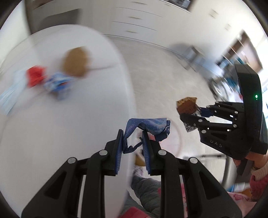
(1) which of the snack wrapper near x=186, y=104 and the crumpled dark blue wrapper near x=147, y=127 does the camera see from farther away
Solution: The snack wrapper
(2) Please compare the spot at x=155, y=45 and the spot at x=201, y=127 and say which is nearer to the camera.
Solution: The spot at x=201, y=127
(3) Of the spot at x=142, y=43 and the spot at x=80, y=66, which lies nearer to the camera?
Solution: The spot at x=80, y=66
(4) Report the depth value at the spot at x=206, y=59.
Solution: 1654mm
